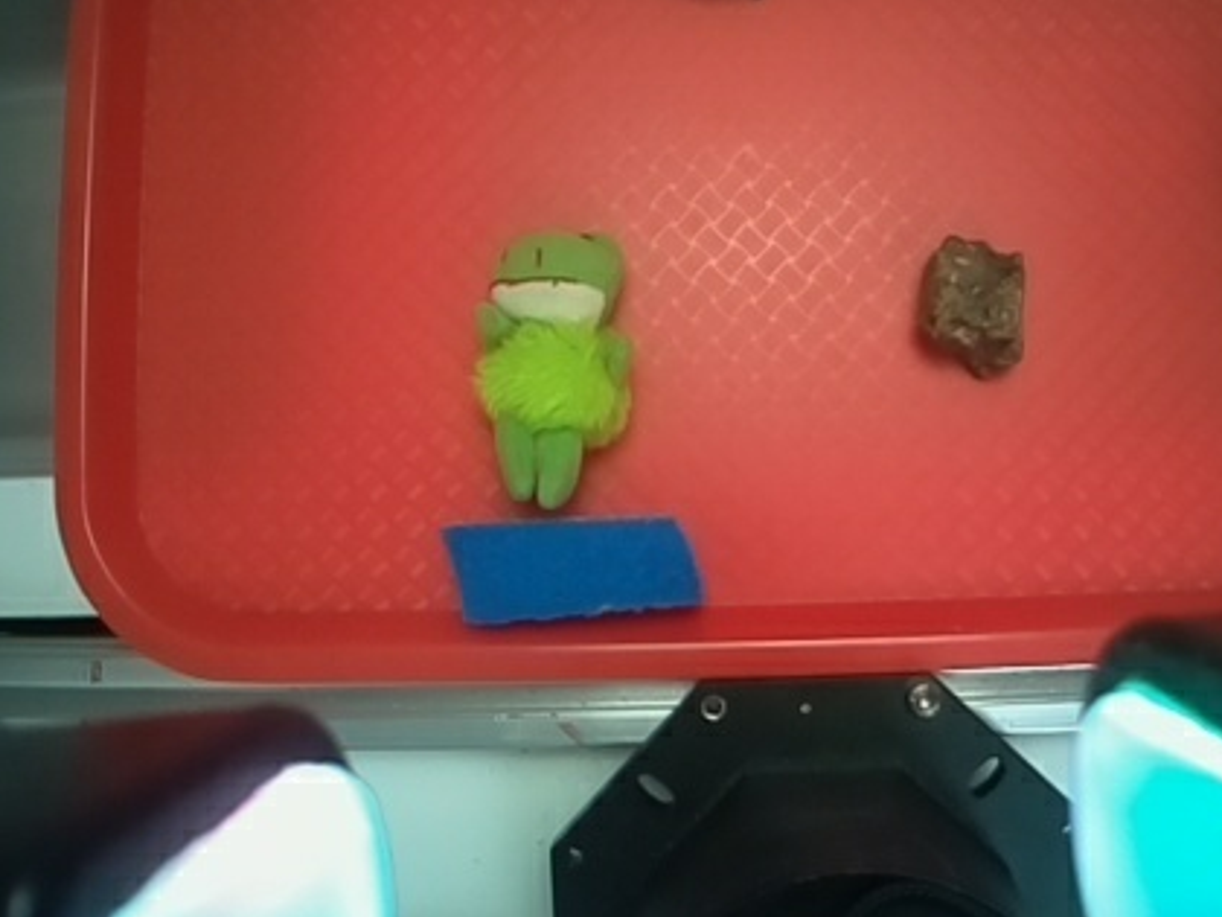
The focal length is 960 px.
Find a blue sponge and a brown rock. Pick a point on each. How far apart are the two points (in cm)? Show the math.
Blue sponge: at (574, 572), depth ≈ 27.2 cm
Brown rock: at (976, 301), depth ≈ 27.0 cm
Difference in the image plane ≈ 13.6 cm
Depth difference = 27.2 - 27.0 = 0.2 cm
Total distance = √(difference in the image plane² + depth difference²) = √(13.6² + 0.2²) = 13.6 cm
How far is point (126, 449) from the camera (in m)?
0.28
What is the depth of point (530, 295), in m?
0.27
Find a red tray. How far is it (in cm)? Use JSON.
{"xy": [295, 62], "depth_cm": 29.2}
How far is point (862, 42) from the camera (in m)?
0.30
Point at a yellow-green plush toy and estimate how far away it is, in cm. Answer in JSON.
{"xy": [557, 359], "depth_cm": 26.8}
